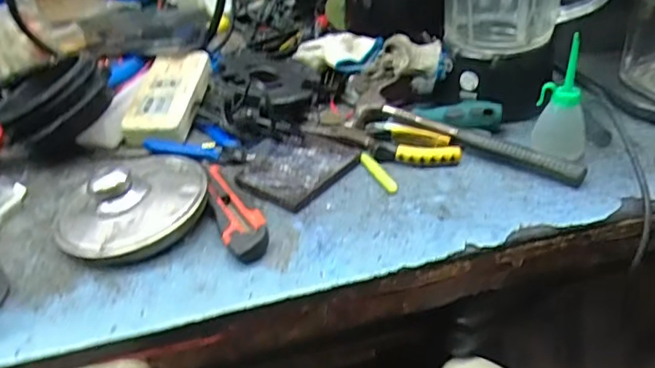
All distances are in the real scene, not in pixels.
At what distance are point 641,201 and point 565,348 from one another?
445 millimetres

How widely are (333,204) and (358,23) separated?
0.42 metres

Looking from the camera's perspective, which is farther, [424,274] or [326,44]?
[326,44]

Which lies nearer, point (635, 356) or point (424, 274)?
point (424, 274)

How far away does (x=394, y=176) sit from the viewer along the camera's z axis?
21.61 inches

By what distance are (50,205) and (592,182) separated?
1.719 ft

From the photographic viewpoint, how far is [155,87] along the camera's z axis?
65.9 centimetres

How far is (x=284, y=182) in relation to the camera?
530mm

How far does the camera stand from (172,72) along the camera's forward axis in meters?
0.68

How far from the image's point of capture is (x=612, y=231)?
0.49 metres

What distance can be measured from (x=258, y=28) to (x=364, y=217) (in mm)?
445

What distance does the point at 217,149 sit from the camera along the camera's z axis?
1.963 feet

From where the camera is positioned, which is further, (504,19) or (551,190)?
(504,19)

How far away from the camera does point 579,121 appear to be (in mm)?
535

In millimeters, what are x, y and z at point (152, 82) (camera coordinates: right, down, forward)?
(-213, -123, 670)

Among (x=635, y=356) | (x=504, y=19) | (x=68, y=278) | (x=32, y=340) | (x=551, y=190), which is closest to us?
(x=32, y=340)

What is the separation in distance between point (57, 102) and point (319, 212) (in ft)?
1.03

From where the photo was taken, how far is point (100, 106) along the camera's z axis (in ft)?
2.00

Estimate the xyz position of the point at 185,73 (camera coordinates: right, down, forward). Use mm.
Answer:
(-173, -134, 672)

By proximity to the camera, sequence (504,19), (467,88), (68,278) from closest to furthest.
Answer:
1. (68,278)
2. (467,88)
3. (504,19)

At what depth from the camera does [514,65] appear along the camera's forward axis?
60.6 centimetres

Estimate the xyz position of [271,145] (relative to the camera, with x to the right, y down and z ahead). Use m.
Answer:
(-0.060, -0.040, 0.583)

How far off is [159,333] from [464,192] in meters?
0.30
